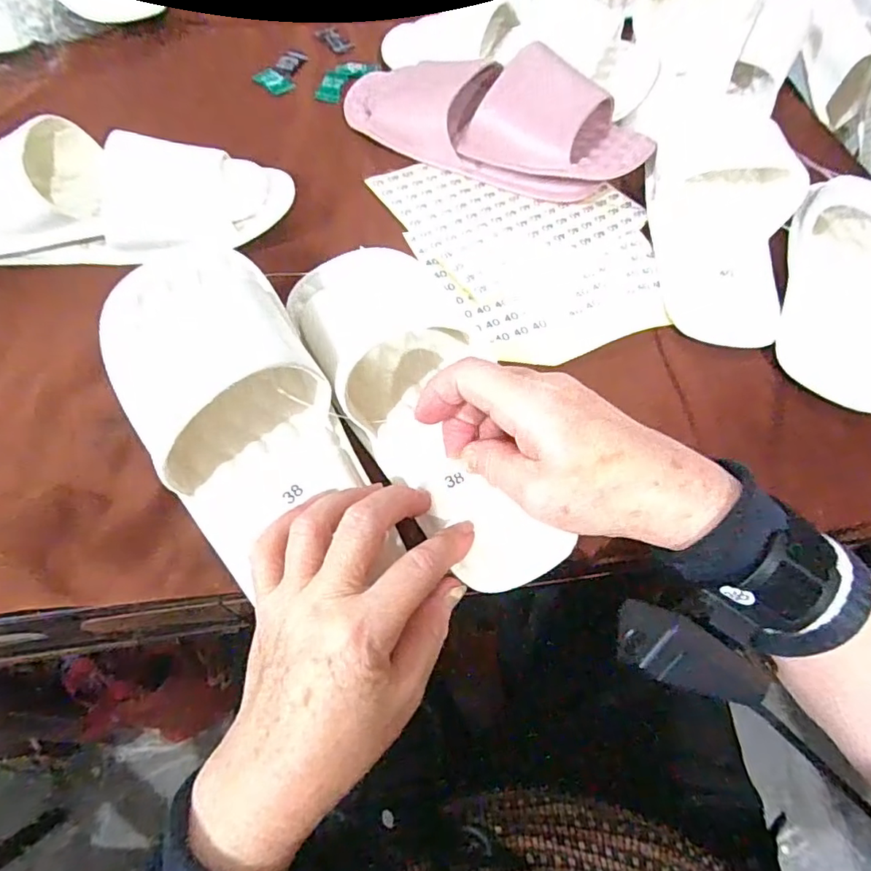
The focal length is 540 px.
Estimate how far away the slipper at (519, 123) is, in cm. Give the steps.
Edge pixels: (367, 75), (644, 164)
True span parallel to the image plane ~ 23.6 cm
Span in the image = sqrt((644 - 367)**2 + (164 - 75)**2) = 291 px
Depth = focal length * true span / span in the image = 540 * 23.6 / 291 = 43.8 cm
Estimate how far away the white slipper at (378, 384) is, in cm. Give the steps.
Edge pixels: (330, 260), (542, 576)
True span parallel to the image plane ~ 21.8 cm
Span in the image = sqrt((542 - 330)**2 + (576 - 260)**2) = 381 px
Depth = focal length * true span / span in the image = 540 * 21.8 / 381 = 30.9 cm
